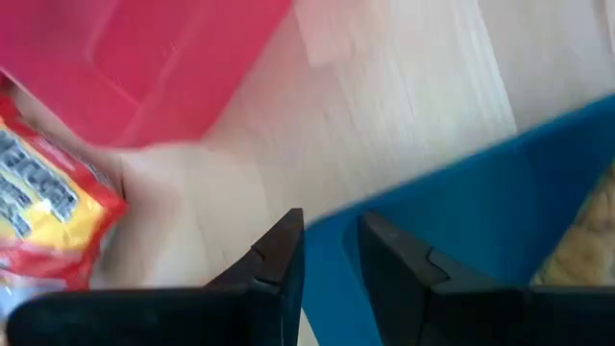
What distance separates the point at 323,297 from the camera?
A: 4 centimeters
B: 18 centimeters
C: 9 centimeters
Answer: B
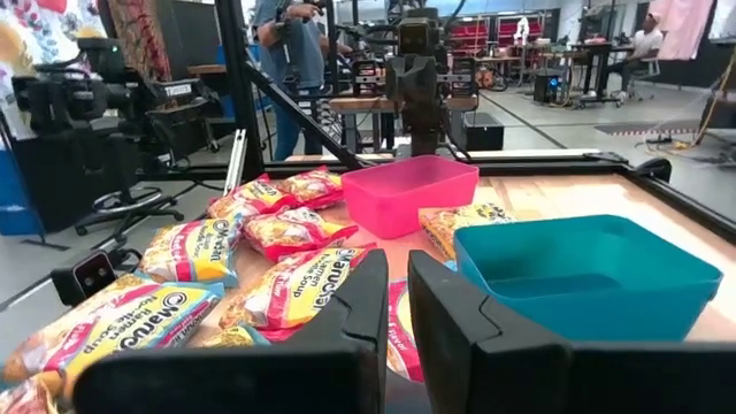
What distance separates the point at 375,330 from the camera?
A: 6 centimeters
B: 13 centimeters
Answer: A
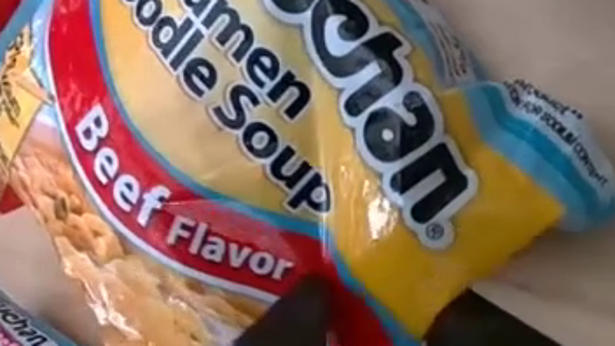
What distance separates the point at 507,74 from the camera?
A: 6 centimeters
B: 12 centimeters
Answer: B
